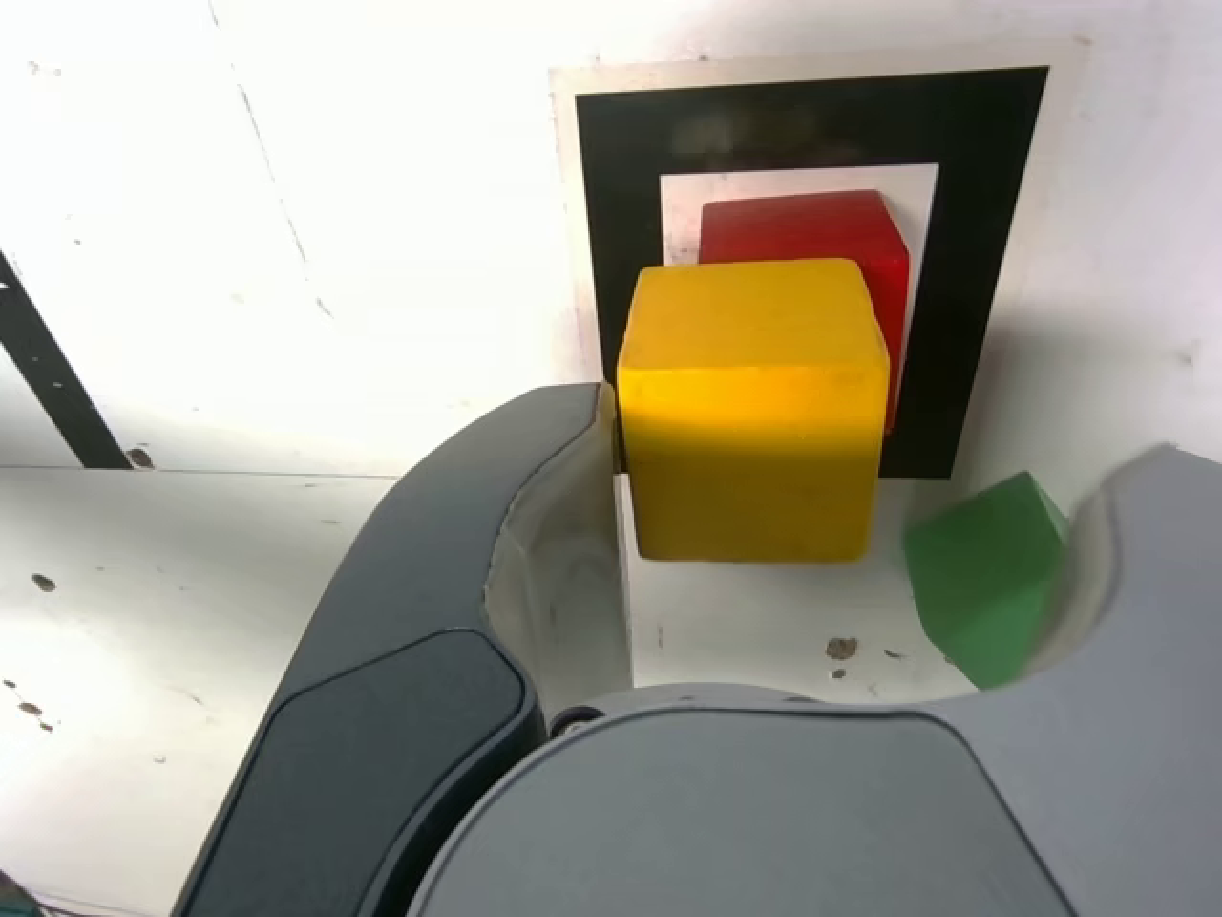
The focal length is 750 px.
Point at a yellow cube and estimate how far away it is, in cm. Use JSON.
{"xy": [753, 363], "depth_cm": 10.9}
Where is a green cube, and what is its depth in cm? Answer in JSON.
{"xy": [982, 558], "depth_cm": 19.7}
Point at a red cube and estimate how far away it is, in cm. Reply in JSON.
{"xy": [837, 224], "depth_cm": 15.3}
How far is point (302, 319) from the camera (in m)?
0.21
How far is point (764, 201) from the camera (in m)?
0.17
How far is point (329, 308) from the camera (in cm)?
20.6
